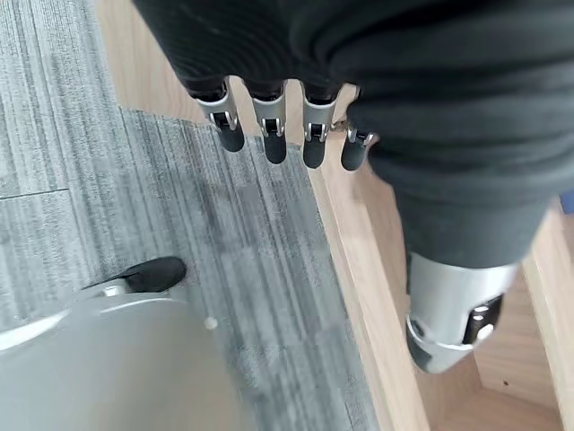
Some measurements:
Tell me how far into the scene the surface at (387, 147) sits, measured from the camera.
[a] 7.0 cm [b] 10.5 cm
[a] 7.0 cm

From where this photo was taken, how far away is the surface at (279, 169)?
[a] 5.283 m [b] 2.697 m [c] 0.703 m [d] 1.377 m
[c] 0.703 m

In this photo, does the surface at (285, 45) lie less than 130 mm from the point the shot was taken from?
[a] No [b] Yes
[b] Yes

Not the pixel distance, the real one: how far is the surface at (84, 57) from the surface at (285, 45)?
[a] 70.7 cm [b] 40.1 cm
[a] 70.7 cm

